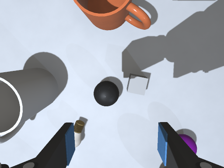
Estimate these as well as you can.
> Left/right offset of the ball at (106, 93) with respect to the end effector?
Left 14 millimeters
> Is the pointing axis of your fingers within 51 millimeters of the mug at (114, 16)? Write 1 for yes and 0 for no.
0
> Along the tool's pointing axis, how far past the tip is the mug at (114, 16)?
Approximately 86 millimeters
